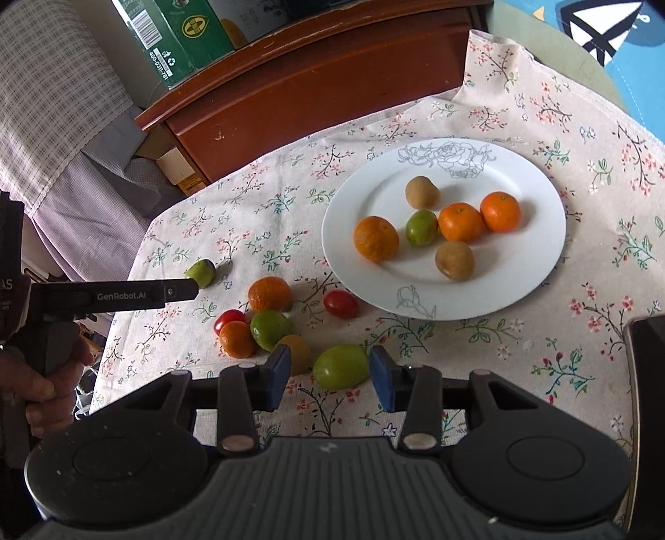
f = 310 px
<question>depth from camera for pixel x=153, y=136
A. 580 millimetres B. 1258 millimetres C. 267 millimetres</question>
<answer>A. 580 millimetres</answer>
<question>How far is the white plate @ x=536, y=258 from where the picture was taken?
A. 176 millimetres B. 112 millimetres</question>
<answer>A. 176 millimetres</answer>
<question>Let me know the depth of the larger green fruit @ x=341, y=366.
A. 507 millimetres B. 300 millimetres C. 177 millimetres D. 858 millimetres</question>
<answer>C. 177 millimetres</answer>
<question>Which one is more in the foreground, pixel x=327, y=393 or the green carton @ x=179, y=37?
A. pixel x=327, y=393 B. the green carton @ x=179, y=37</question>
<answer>A. pixel x=327, y=393</answer>
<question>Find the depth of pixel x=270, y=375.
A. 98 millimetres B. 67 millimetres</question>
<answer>A. 98 millimetres</answer>
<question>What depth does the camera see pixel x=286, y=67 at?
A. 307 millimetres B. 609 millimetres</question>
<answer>A. 307 millimetres</answer>
